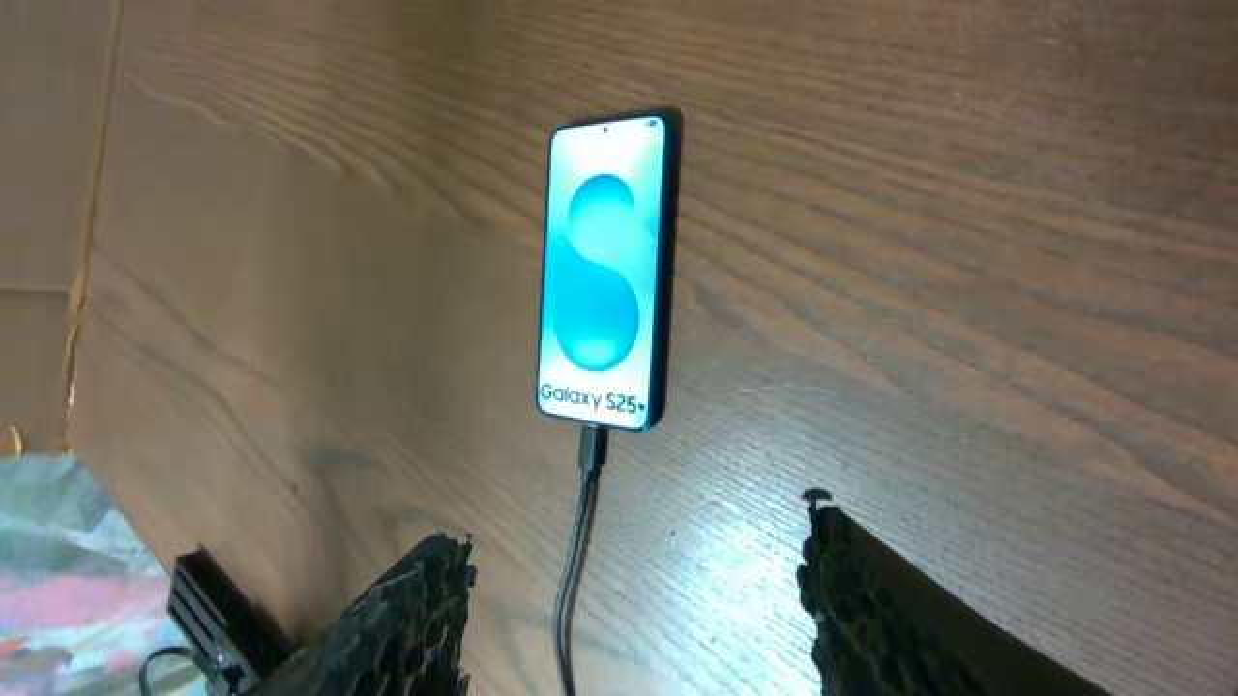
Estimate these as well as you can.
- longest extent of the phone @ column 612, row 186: 158 mm
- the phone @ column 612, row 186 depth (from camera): 320 mm
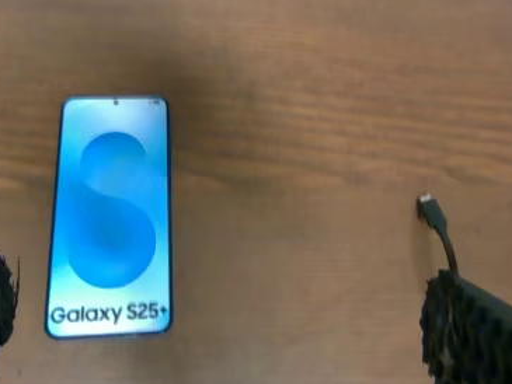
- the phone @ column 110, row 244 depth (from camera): 287 mm
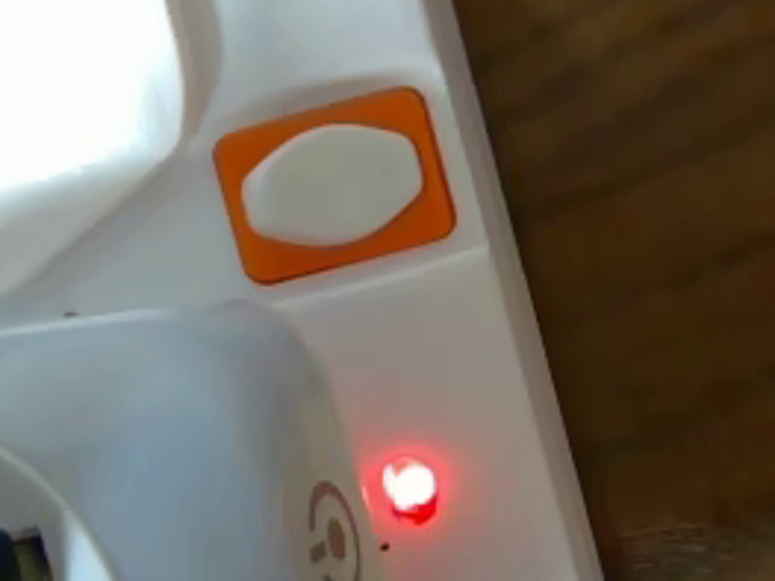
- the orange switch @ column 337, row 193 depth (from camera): 98 mm
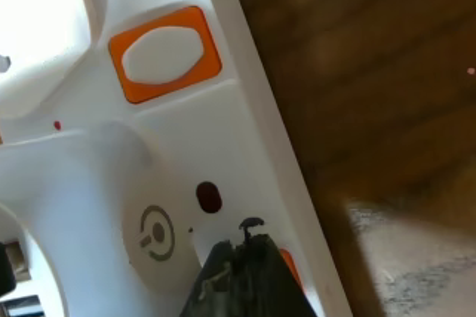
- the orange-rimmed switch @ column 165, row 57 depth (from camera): 104 mm
